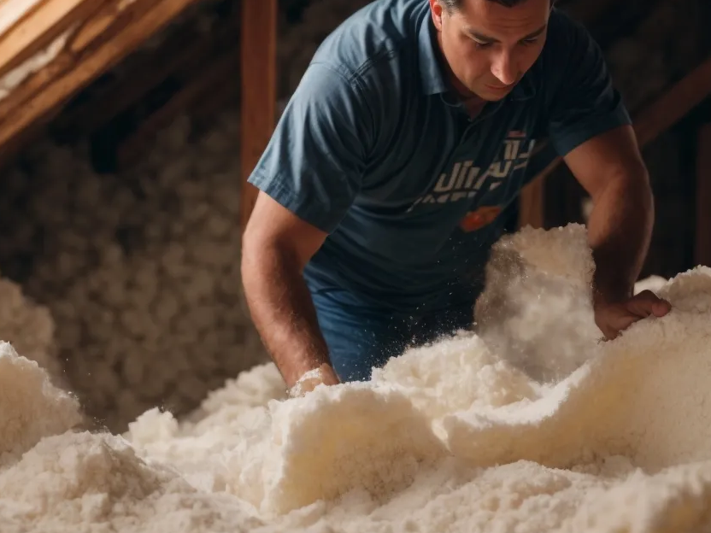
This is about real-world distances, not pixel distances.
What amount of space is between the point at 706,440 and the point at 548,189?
135 inches

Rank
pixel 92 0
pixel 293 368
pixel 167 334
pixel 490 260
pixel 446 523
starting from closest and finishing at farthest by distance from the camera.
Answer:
pixel 446 523, pixel 293 368, pixel 490 260, pixel 92 0, pixel 167 334

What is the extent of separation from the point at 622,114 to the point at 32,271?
290cm

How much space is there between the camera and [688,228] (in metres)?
4.92

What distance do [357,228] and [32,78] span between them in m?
1.75

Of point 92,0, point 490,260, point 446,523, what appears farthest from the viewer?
point 92,0

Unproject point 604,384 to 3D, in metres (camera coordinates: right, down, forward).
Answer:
(0.30, 0.14, 1.54)

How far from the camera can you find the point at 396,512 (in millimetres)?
1322

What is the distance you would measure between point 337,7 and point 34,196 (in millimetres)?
1372

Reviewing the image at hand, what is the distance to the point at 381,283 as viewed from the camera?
2.27 metres

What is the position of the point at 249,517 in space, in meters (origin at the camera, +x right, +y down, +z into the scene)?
(-0.12, 0.27, 1.34)

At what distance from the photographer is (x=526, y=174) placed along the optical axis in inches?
90.6

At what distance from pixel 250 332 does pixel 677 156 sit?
72.0 inches

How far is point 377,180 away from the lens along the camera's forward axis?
201 centimetres

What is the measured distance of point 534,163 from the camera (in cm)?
236

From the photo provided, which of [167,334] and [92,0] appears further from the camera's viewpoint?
[167,334]

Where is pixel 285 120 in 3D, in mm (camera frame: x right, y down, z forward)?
(-110, -230, 1907)

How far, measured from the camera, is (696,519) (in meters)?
1.08

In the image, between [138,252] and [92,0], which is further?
[138,252]

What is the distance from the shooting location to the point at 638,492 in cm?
110

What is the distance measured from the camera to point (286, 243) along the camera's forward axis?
1.84 m

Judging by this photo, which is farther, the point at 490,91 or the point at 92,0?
the point at 92,0

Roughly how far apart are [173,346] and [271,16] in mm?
1616
